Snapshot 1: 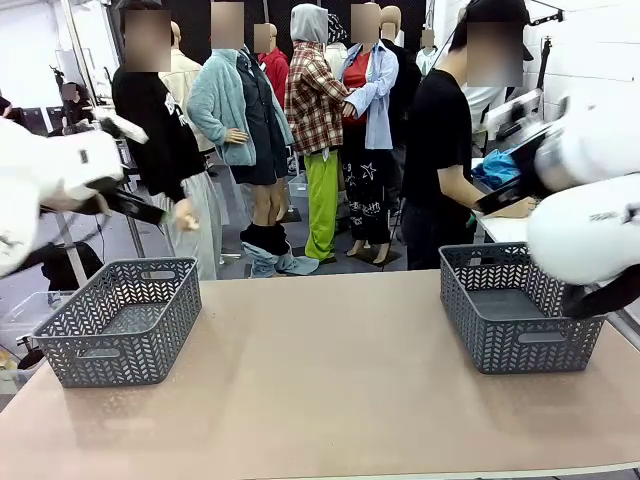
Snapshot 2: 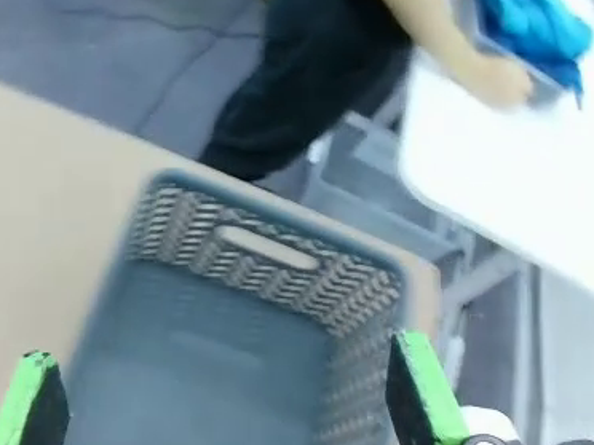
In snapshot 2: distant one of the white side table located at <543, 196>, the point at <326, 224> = white side table located at <543, 196>
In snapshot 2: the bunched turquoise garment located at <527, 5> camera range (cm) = 89.9
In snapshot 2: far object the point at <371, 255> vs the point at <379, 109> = point at <379, 109>
